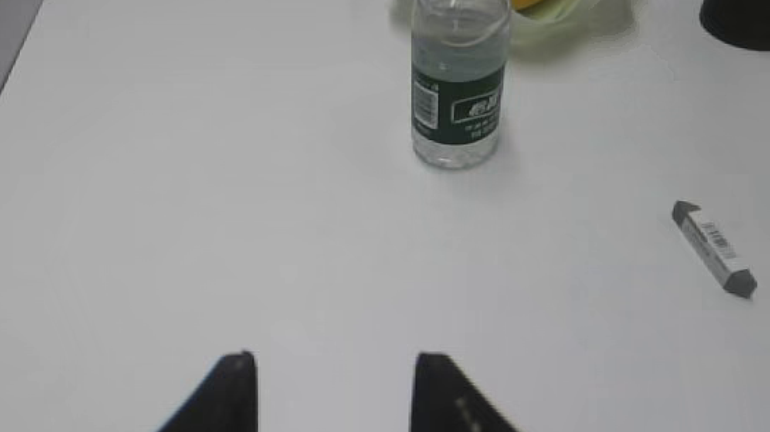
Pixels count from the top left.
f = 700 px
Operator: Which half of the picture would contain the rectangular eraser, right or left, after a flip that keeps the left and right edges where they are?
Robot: right
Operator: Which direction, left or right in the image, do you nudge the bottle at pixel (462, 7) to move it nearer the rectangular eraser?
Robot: right
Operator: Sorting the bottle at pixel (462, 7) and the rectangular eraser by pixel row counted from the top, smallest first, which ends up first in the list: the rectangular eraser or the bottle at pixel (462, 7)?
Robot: the bottle
